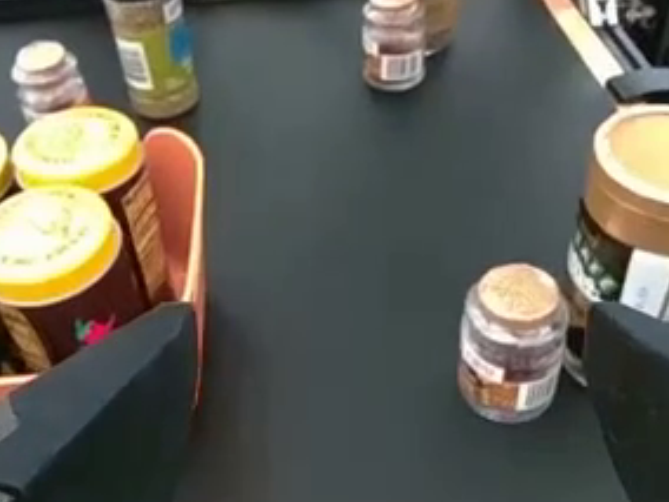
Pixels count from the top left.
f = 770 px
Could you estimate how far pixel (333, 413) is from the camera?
Roughly 13.0 in.
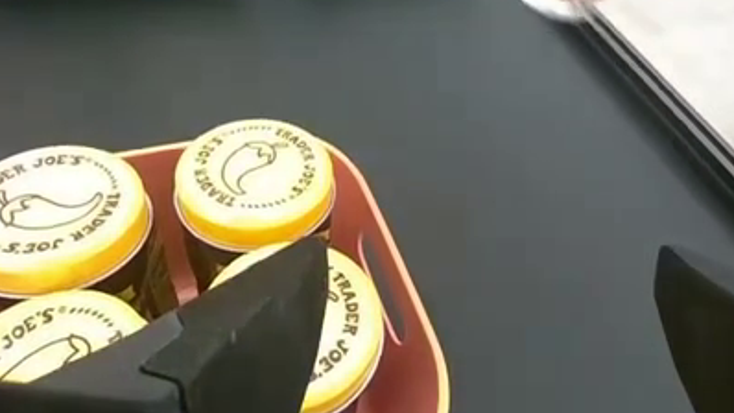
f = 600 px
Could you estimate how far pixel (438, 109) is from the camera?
Roughly 15.2 in.
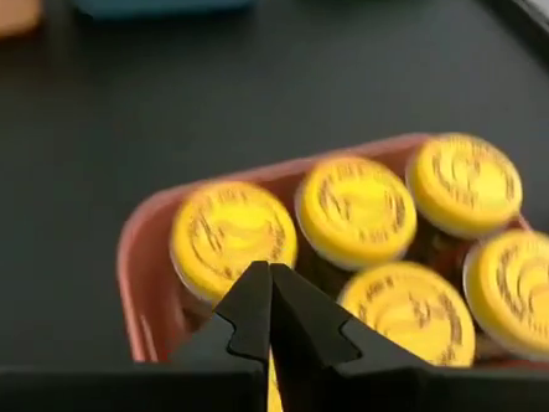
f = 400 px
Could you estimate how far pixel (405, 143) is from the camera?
Roughly 9.4 in.
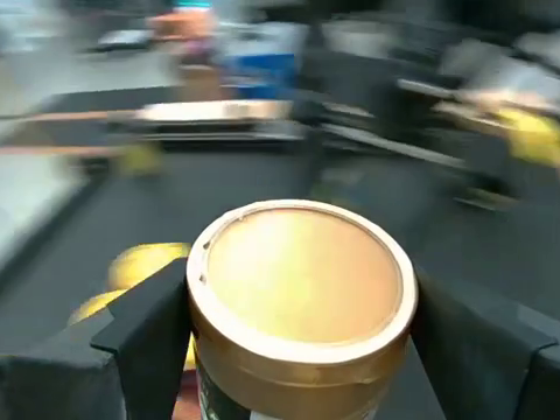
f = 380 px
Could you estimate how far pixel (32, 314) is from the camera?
Roughly 17.2 in.
